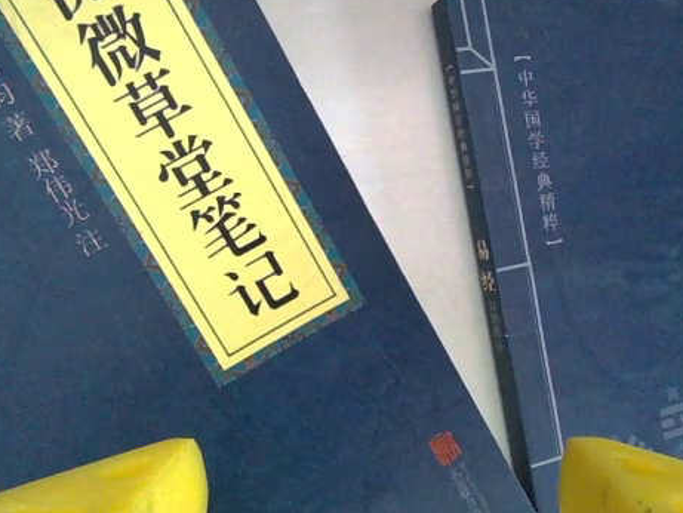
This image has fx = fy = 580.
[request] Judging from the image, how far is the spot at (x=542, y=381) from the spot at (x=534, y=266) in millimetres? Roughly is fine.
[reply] 29
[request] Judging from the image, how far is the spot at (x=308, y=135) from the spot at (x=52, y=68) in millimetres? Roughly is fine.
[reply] 49
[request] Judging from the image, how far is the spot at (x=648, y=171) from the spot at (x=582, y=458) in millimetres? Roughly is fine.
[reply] 96
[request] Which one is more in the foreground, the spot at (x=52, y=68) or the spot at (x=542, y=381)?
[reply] spot at (x=52, y=68)
